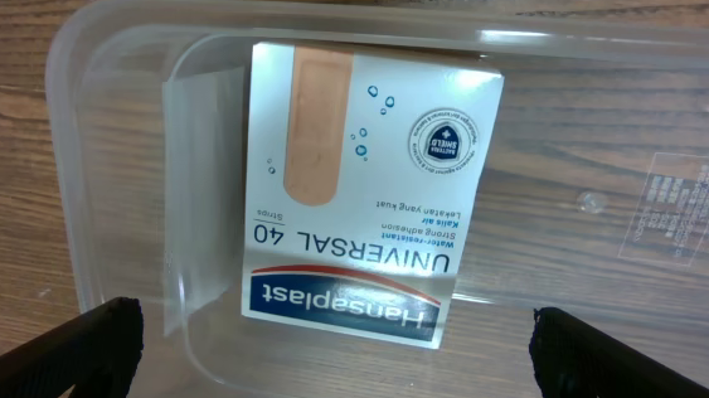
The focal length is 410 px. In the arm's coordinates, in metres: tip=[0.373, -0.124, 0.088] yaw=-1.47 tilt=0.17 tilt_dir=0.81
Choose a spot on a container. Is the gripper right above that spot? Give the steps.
Container: pixel (95, 178)
Where the gripper would land: (349, 224)
Gap right in the image ~ -0.128 m
Gap up in the image ~ -0.002 m
Image right, in the arm's axes = (cos(yaw), sin(yaw)) = (cos(-1.47), sin(-1.47)) = (0.101, -0.995)
Image up, in the arm's axes = (-sin(yaw), cos(yaw)) = (0.995, 0.101)
Move = gap right * image right + gap up * image up = -0.128 * (0.101, -0.995) + (-0.002) * (0.995, 0.101) = (-0.015, 0.127) m
New position = tip + move = (0.373, -0.124) + (-0.015, 0.127) = (0.358, 0.003) m
Distance to move = sqrt((-0.015)**2 + 0.127**2) = 0.128 m
Lined up (within 0.02 m)? 0.128 >= 0.02, so no
